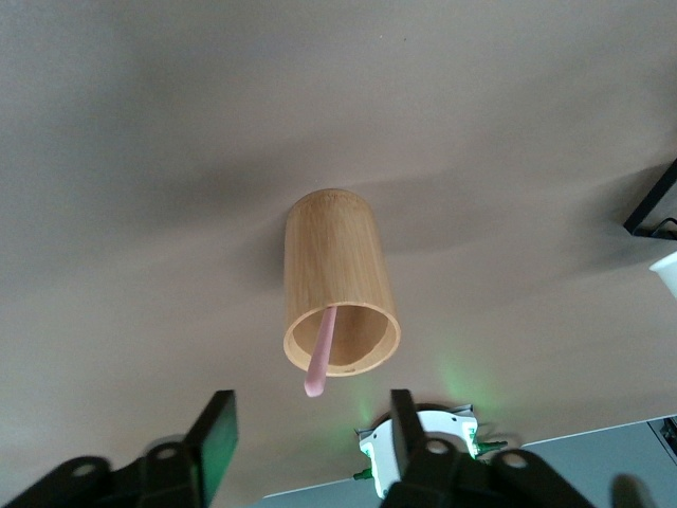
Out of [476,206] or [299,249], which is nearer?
[299,249]

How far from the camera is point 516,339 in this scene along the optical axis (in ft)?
1.700

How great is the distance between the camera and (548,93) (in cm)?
30.3

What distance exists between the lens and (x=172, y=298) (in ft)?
1.359

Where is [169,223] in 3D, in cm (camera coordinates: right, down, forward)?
(-14.8, -2.7, 35.3)

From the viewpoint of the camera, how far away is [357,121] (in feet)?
1.000

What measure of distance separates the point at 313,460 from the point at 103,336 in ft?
1.451

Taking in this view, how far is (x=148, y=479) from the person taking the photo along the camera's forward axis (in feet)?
0.328

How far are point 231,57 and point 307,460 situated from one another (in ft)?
2.180

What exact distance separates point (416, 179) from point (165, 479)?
292mm

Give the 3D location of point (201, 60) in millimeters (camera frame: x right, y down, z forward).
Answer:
(-92, -128, 267)

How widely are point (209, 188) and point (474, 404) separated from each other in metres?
0.518

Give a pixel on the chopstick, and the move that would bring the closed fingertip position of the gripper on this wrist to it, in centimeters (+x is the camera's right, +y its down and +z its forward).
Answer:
(321, 355), offset (0.2, -1.4, 2.3)

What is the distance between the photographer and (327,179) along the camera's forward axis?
337 millimetres

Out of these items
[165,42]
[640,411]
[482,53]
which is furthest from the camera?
[640,411]

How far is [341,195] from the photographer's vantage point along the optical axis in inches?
13.38

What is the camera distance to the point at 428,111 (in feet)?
0.999

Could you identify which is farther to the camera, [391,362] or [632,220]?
[391,362]
